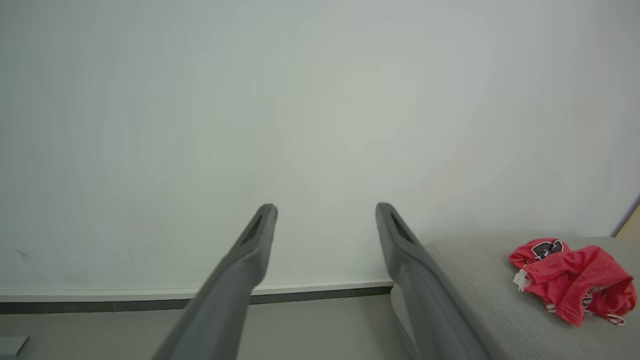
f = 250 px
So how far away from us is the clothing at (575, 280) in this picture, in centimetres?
About 41.6 cm.
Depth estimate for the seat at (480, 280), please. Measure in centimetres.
I'd say 50.8 cm.
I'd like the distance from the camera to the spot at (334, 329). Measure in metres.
0.706 m or so.
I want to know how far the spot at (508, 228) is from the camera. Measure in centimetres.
Roughly 90.7 cm from the viewpoint.
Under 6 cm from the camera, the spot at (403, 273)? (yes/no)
No.
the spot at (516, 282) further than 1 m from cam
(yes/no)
No.
